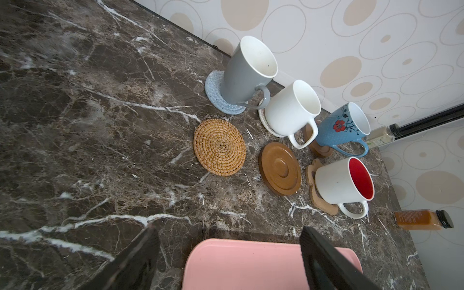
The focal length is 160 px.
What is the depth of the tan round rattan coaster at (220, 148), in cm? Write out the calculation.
Real size ≈ 10.3 cm
Edge pixels: (219, 119), (219, 175)
Apparent size = 175 − 119 = 56 px
Depth = focal length × real size / apparent size = 160 × 10.3 / 56 = 29.4 cm
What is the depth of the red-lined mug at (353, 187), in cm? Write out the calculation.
Real size ≈ 10.7 cm
Edge pixels: (323, 198), (372, 182)
Apparent size = √((372 − 323)² + (198 − 182)²) = 52 px
Depth = focal length × real size / apparent size = 160 × 10.7 / 52 = 32.9 cm
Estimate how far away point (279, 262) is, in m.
0.273
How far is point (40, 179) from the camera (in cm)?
18.0
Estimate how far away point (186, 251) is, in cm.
22.0
